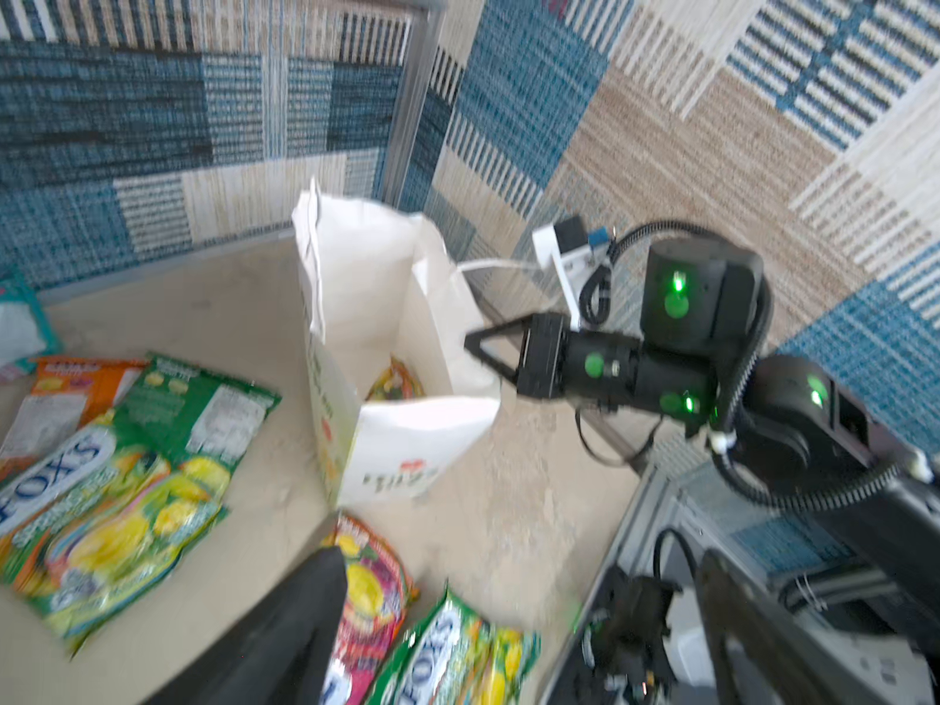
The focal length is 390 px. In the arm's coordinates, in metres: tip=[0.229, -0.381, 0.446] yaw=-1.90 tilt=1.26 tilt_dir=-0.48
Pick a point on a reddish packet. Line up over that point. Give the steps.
Reddish packet: at (381, 588)
Where the gripper would land: (333, 695)
Offset right in the picture ≈ 0.020 m
Offset up in the picture ≈ 0.081 m
Picture right, in the arm's axes = (cos(yaw), sin(yaw)) = (cos(-1.90), sin(-1.90)) = (-0.323, -0.946)
Picture up, in the arm's axes = (-sin(yaw), cos(yaw)) = (0.946, -0.323)
Move = offset right · picture right + offset up · picture up = 0.020 · (-0.323, -0.946) + 0.081 · (0.946, -0.323) = (0.070, -0.045) m
New position = tip + move = (0.229, -0.381) + (0.070, -0.045) = (0.299, -0.426) m
Distance to move = √(0.070² + (-0.045)²) = 0.083 m
Lined up to begin with (within 0.02 m)? 0.083 ≥ 0.02, so no
